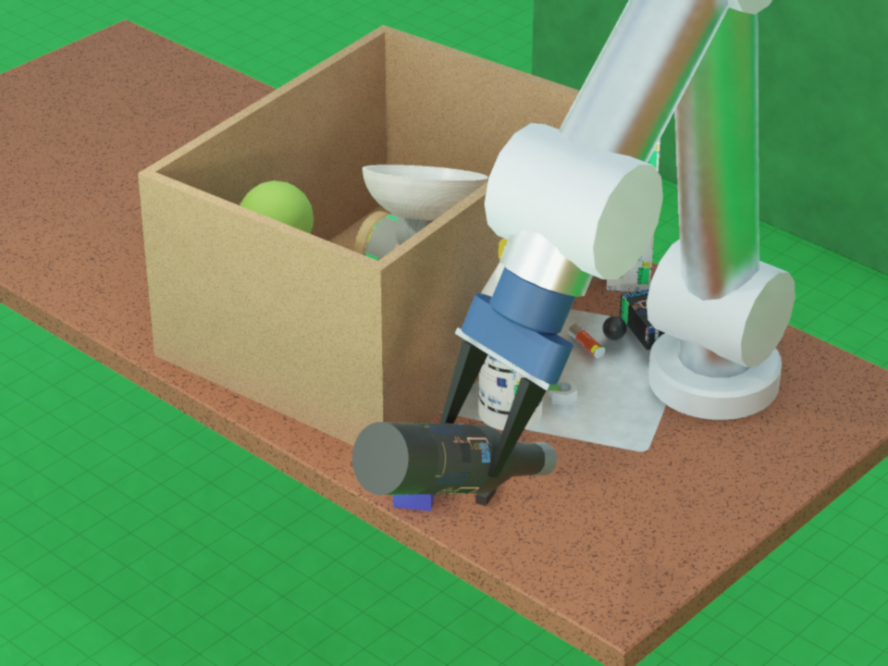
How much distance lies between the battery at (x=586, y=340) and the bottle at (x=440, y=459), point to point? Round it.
0.5 metres.
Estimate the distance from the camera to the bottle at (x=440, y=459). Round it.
1.8 metres.
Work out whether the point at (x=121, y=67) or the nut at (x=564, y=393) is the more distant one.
The point at (x=121, y=67).
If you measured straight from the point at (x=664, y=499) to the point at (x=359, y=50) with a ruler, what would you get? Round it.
0.6 metres.
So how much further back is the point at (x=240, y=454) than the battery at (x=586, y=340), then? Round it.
0.9 metres.
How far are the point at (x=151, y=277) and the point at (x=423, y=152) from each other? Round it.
0.4 metres.
